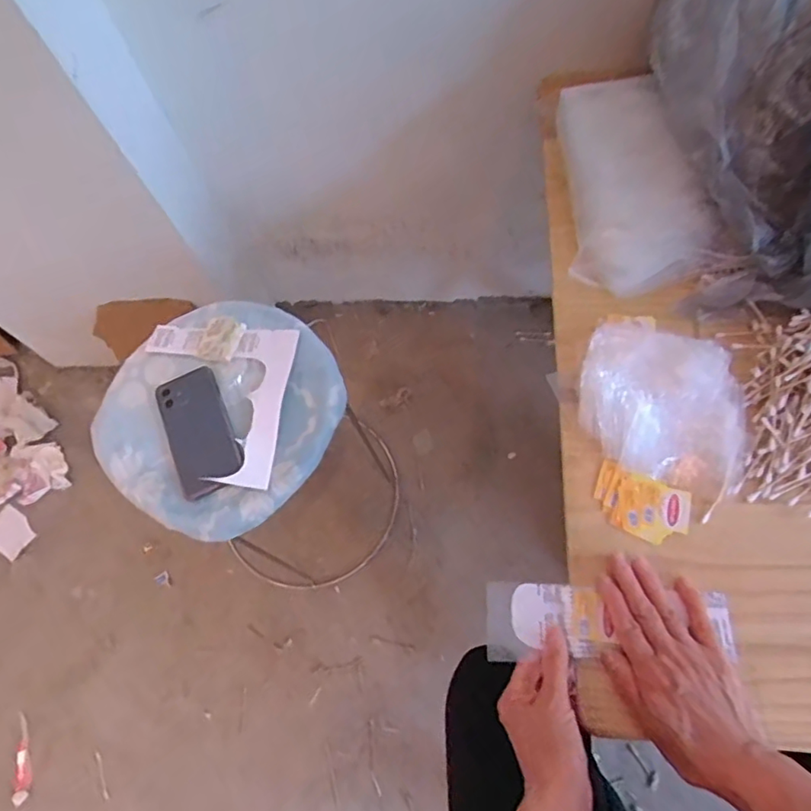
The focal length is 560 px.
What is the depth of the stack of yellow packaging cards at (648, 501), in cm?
52.2
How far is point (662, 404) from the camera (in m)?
0.529
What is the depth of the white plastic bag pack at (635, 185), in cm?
63.2
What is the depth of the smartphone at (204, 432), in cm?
70.0
